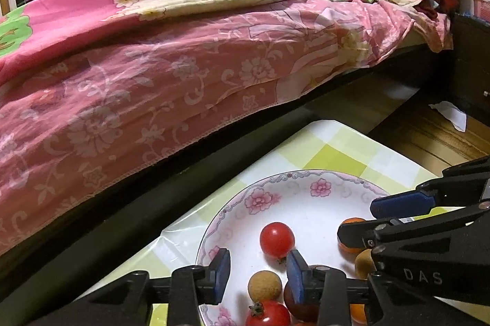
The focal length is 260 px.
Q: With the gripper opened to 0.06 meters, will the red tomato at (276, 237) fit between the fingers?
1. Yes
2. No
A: 1. Yes
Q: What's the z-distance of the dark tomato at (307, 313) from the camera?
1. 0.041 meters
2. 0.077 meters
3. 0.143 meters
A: 3. 0.143 meters
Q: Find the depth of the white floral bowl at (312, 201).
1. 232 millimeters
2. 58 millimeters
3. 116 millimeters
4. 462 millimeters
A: 1. 232 millimeters
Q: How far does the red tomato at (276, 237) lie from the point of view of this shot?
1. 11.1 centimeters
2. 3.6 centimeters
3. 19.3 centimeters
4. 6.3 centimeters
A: 3. 19.3 centimeters
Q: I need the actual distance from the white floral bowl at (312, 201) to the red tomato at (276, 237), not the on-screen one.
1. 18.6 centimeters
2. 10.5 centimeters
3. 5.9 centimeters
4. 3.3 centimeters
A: 3. 5.9 centimeters
